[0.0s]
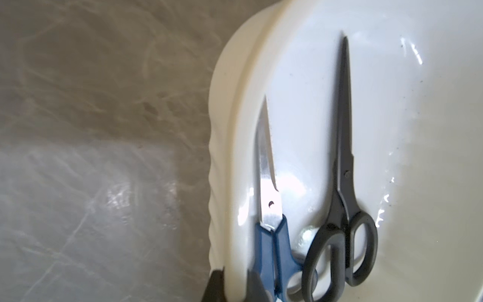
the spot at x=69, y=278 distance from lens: 13.3 centimeters
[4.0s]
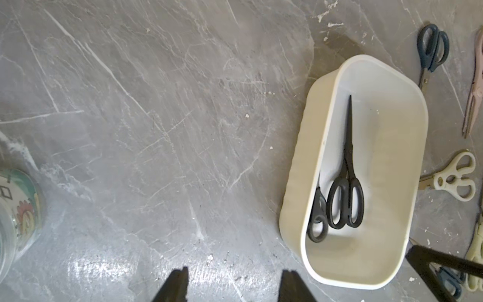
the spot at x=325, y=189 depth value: 35.8 centimeters
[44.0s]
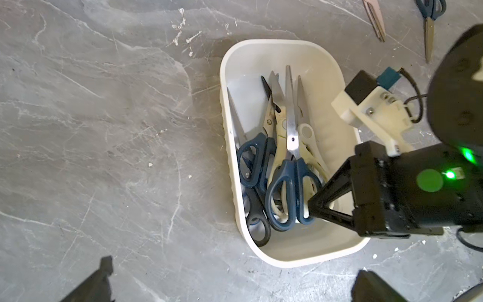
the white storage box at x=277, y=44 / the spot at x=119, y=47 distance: 20.8 centimeters
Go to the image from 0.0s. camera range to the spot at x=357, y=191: 18.1 centimeters
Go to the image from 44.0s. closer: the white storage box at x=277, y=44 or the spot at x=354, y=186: the spot at x=354, y=186
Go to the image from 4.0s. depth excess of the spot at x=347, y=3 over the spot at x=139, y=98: 10.8 centimeters
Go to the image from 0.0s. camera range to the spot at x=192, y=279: 16.5 centimeters
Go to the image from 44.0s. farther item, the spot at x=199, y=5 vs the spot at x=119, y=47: the spot at x=199, y=5
